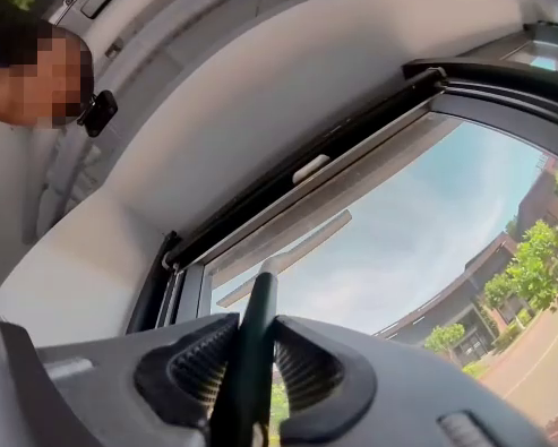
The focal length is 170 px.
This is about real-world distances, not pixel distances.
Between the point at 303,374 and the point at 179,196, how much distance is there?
445 millimetres

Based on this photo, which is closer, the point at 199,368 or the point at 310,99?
the point at 199,368

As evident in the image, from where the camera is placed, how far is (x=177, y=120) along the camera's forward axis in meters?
0.303

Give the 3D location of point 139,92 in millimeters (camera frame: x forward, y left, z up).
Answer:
(247, 274, 281)

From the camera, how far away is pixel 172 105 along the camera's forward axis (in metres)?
0.285

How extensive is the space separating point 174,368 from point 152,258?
0.436 metres

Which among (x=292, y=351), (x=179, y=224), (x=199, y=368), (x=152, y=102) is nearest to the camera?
(x=199, y=368)

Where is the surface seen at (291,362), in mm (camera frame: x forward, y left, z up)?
(81, -9, -78)

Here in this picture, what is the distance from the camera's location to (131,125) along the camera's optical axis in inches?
10.88

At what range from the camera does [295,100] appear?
33.8 centimetres

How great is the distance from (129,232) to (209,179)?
25.1cm

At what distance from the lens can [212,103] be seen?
0.305 m

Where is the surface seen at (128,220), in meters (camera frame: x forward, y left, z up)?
(0.358, 0.391, 0.016)

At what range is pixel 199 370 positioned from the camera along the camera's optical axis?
0.059 metres

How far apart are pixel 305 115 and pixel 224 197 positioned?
27.0cm

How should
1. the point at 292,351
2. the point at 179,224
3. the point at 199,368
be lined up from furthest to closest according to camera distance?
the point at 179,224 → the point at 292,351 → the point at 199,368

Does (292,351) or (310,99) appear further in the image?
(310,99)

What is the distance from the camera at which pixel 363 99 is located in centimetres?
35.2

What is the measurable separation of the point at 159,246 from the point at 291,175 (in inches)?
15.51

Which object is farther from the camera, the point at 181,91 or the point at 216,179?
the point at 216,179

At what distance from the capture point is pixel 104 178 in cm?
31.1

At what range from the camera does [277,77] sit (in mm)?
305

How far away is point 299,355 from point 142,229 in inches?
19.41
